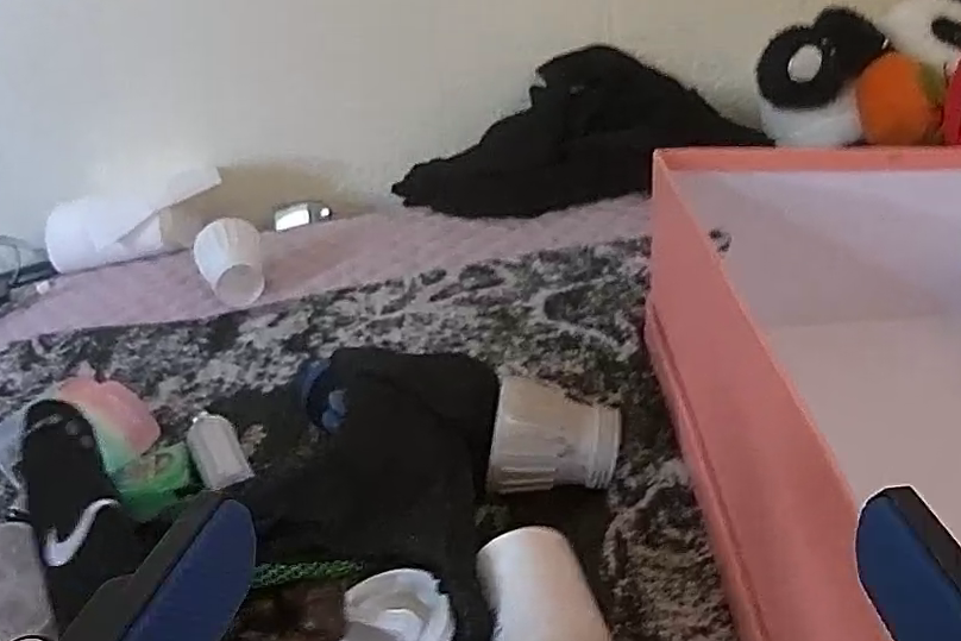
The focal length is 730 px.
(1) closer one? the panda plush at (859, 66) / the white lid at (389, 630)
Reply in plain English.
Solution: Between the white lid at (389, 630) and the panda plush at (859, 66), the nearer to the camera turns out to be the white lid.
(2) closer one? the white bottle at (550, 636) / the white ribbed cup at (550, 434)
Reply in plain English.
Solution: Between the white ribbed cup at (550, 434) and the white bottle at (550, 636), the nearer to the camera turns out to be the white bottle.
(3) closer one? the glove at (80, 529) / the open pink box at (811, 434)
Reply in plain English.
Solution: Between the open pink box at (811, 434) and the glove at (80, 529), the nearer to the camera turns out to be the open pink box.
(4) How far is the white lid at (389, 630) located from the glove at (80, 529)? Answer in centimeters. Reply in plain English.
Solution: The 3D distance between the white lid at (389, 630) and the glove at (80, 529) comes to 15 cm.
